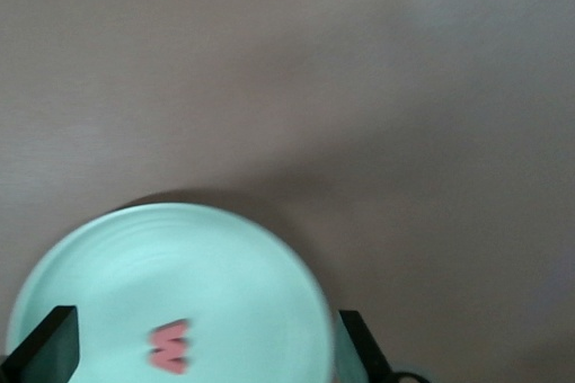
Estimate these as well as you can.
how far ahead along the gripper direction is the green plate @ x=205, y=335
About 12.4 cm
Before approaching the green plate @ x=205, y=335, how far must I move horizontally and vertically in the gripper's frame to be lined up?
1.0 cm left, then 6.3 cm down
